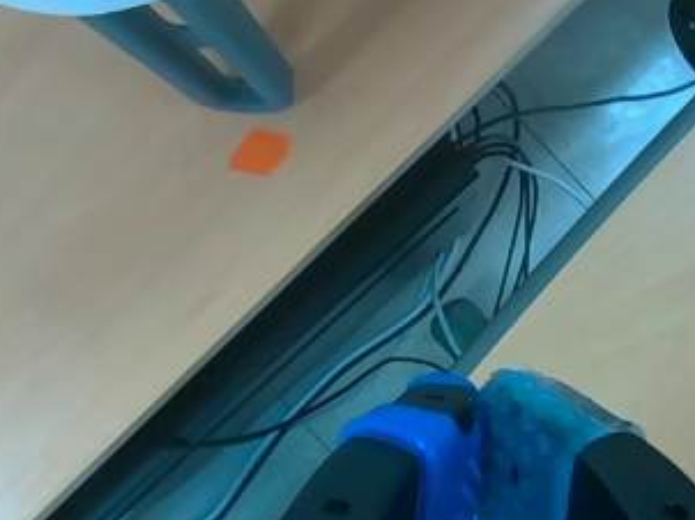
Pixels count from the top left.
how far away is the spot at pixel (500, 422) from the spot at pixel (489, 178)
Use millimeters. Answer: 951 mm.
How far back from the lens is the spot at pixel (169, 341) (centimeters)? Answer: 42.2 cm.
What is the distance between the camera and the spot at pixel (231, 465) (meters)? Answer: 1.128 m.
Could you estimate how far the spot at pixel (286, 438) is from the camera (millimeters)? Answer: 1127 mm.
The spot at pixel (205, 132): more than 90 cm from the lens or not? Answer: No.
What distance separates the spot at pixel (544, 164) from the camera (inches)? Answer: 40.8 in.
